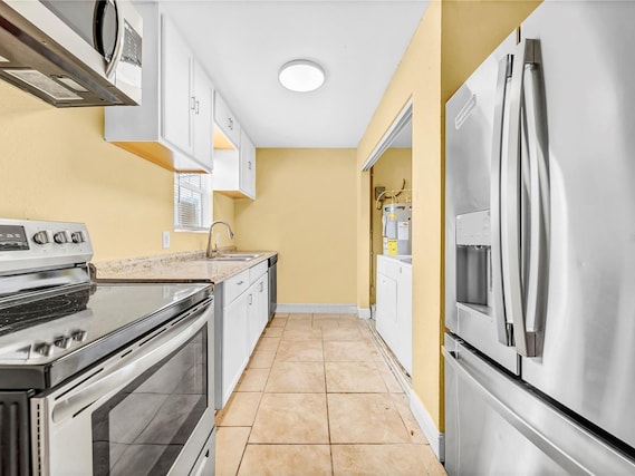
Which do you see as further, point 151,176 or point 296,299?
point 296,299

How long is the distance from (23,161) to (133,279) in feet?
2.06

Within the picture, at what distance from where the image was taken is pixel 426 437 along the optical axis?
1747 millimetres

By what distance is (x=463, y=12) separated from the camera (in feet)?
5.24

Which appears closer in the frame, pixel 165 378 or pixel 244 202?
pixel 165 378

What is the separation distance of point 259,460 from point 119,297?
43.3 inches

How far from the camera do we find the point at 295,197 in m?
4.55

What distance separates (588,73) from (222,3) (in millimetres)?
1784

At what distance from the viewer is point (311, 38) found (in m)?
2.05

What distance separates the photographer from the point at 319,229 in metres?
4.56

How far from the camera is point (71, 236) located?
1.31 meters

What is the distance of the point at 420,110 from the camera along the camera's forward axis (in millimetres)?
1931

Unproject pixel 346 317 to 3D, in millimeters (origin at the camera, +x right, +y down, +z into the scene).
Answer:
(386, 1068, 4324)

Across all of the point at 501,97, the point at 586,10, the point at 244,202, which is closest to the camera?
the point at 586,10

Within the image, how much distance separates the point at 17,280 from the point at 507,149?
61.3 inches

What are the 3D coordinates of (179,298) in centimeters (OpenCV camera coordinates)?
(-48, 21, 109)

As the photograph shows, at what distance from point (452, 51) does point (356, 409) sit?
211cm

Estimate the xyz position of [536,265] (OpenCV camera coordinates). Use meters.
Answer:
(0.55, 0.07, 0.82)

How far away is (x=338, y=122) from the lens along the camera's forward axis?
3.53 meters

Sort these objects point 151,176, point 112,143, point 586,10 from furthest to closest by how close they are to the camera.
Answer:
point 151,176, point 112,143, point 586,10

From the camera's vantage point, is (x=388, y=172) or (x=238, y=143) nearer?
(x=238, y=143)

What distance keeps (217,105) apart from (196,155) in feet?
2.52

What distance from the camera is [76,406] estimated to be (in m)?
0.59
